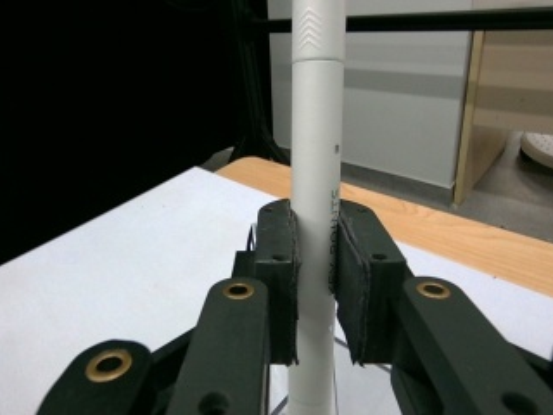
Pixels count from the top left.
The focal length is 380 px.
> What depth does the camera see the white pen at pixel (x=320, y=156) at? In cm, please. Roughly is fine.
9 cm
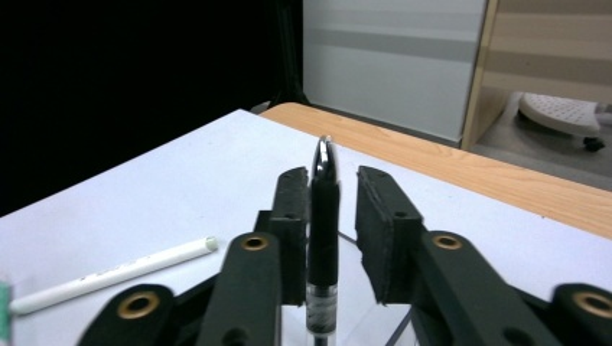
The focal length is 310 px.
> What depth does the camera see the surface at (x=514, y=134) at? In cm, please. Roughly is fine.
151 cm
